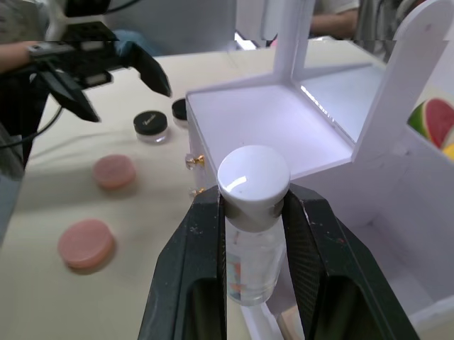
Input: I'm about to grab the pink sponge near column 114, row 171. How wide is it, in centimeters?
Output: 5.6 centimeters
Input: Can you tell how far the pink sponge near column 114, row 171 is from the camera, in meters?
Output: 0.397 meters
